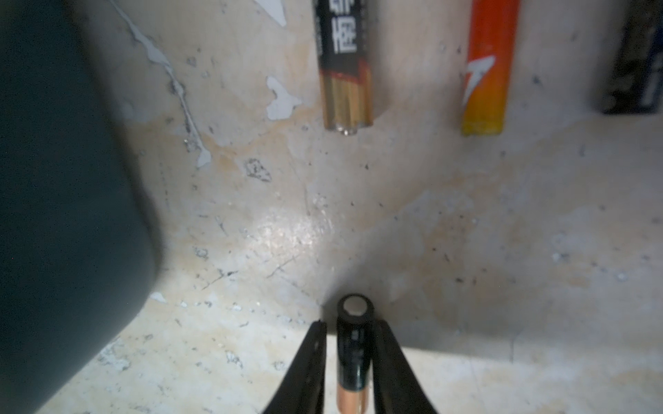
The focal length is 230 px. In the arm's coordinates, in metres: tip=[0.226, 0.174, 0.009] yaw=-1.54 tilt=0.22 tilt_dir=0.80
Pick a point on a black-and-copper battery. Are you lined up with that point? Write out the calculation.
Black-and-copper battery: at (339, 18)
Spot straight below the gripper: (350, 337)
Gap right in the image: about -0.004 m
Gap up in the image: about 0.099 m
Image right, in the arm's axes = (cos(yaw), sin(yaw)) = (cos(-1.54), sin(-1.54)) = (0.031, -1.000)
Image up, in the arm's axes = (-sin(yaw), cos(yaw)) = (1.000, 0.031)
Move = gap right * image right + gap up * image up = -0.004 * (0.031, -1.000) + 0.099 * (1.000, 0.031) = (0.099, 0.007) m
New position = tip + move = (0.226, 0.174) + (0.099, 0.007) = (0.325, 0.181) m
Distance to move = sqrt(0.099^2 + 0.007^2) = 0.099 m
Lined up (within 0.02 m)? 0.099 >= 0.02, so no
